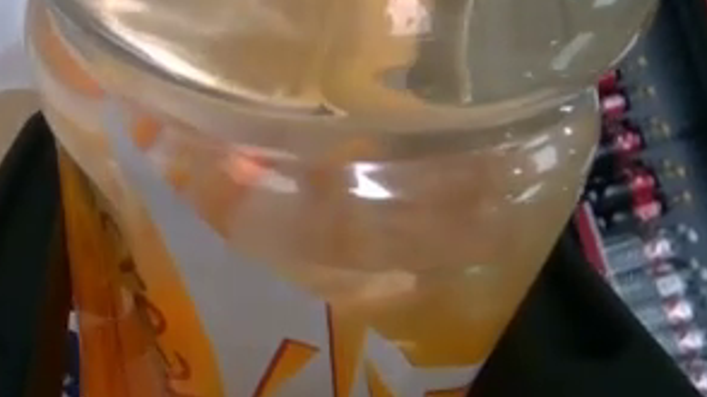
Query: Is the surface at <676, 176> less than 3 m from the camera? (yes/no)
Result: Yes.
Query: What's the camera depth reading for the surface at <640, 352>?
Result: 0.088 m.
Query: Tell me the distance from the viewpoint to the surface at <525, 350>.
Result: 0.087 m.
